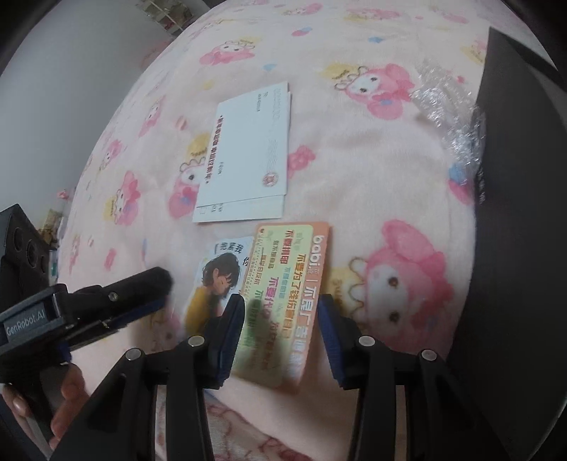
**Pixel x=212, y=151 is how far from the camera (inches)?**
8.1in

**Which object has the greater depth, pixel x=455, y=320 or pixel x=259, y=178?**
Pixel x=259, y=178

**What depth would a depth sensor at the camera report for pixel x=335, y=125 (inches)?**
6.3in

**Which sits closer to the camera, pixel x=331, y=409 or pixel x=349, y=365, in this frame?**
Pixel x=349, y=365

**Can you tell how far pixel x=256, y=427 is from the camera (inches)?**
4.8in

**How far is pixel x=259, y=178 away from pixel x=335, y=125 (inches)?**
3.1in

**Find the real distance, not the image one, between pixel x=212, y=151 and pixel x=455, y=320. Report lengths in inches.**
9.9in

